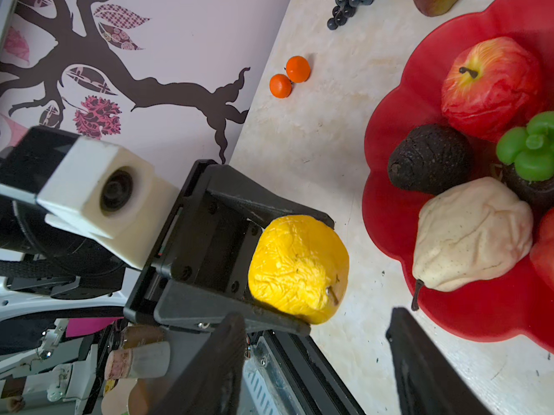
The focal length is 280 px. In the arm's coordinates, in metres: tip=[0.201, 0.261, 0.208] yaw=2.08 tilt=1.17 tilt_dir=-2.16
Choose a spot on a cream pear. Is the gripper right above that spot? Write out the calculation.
Cream pear: at (472, 233)
Going straight down, the gripper lands at: (484, 330)
Offset right in the picture ≈ 0.013 m, after correcting for the viewing angle (in raw pixels, the point is left of the landing spot)
Offset up in the picture ≈ 0.052 m
Picture right, in the arm's axes = (cos(yaw), sin(yaw)) = (cos(2.08), sin(2.08)) = (-0.487, 0.873)
Picture up, in the arm's axes = (-sin(yaw), cos(yaw)) = (-0.873, -0.487)
Move = offset right * picture right + offset up * picture up = 0.013 * (-0.487, 0.873) + 0.052 * (-0.873, -0.487) = (-0.052, -0.014) m
Target = tip + move = (0.201, 0.261) + (-0.052, -0.014) = (0.149, 0.247) m
Distance to move = sqrt((-0.052)^2 + (-0.014)^2) = 0.054 m
Lined up (within 0.02 m)? 0.054 >= 0.02, so no
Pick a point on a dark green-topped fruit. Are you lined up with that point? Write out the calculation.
Dark green-topped fruit: at (550, 159)
Going straight down, the gripper lands at: (484, 330)
Offset right in the picture ≈ 0.065 m
Offset up in the picture ≈ 0.085 m
Picture right, in the arm's axes = (cos(yaw), sin(yaw)) = (cos(2.08), sin(2.08)) = (-0.487, 0.873)
Picture up, in the arm's axes = (-sin(yaw), cos(yaw)) = (-0.873, -0.487)
Move = offset right * picture right + offset up * picture up = 0.065 * (-0.487, 0.873) + 0.085 * (-0.873, -0.487) = (-0.106, 0.015) m
Target = tip + move = (0.201, 0.261) + (-0.106, 0.015) = (0.095, 0.276) m
Distance to move = sqrt((-0.106)^2 + 0.015^2) = 0.107 m
Lined up (within 0.02 m)? 0.107 >= 0.02, so no
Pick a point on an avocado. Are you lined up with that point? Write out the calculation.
Avocado: at (430, 163)
Going straight down, the gripper lands at: (484, 330)
Offset right in the picture ≈ -0.005 m
Offset up in the picture ≈ 0.108 m
Picture right, in the arm's axes = (cos(yaw), sin(yaw)) = (cos(2.08), sin(2.08)) = (-0.487, 0.873)
Picture up, in the arm's axes = (-sin(yaw), cos(yaw)) = (-0.873, -0.487)
Move = offset right * picture right + offset up * picture up = -0.005 * (-0.487, 0.873) + 0.108 * (-0.873, -0.487) = (-0.092, -0.057) m
Target = tip + move = (0.201, 0.261) + (-0.092, -0.057) = (0.109, 0.204) m
Distance to move = sqrt((-0.092)^2 + (-0.057)^2) = 0.108 m
Lined up (within 0.02 m)? 0.108 >= 0.02, so no
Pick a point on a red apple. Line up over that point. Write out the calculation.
Red apple: at (490, 87)
Going straight down, the gripper lands at: (484, 330)
Offset right in the picture ≈ 0.050 m
Offset up in the picture ≈ 0.141 m
Picture right, in the arm's axes = (cos(yaw), sin(yaw)) = (cos(2.08), sin(2.08)) = (-0.487, 0.873)
Picture up, in the arm's axes = (-sin(yaw), cos(yaw)) = (-0.873, -0.487)
Move = offset right * picture right + offset up * picture up = 0.050 * (-0.487, 0.873) + 0.141 * (-0.873, -0.487) = (-0.147, -0.025) m
Target = tip + move = (0.201, 0.261) + (-0.147, -0.025) = (0.054, 0.236) m
Distance to move = sqrt((-0.147)^2 + (-0.025)^2) = 0.149 m
Already lined up (within 0.02 m)? 0.149 >= 0.02, so no
